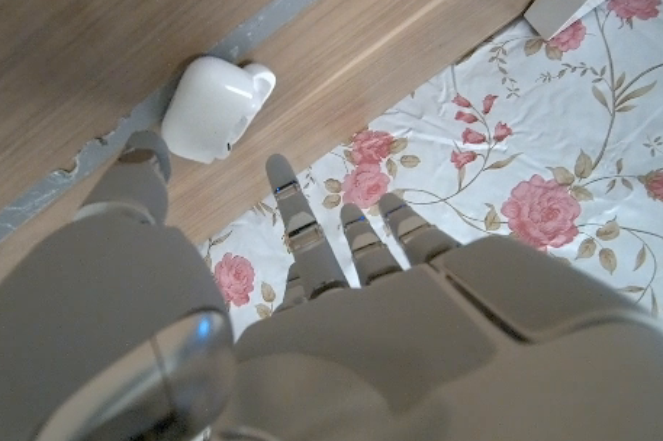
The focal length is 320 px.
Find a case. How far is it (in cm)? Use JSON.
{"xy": [215, 108], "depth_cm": 16.1}
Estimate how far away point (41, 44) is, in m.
0.110
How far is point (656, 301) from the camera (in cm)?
34.2
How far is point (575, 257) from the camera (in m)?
0.361
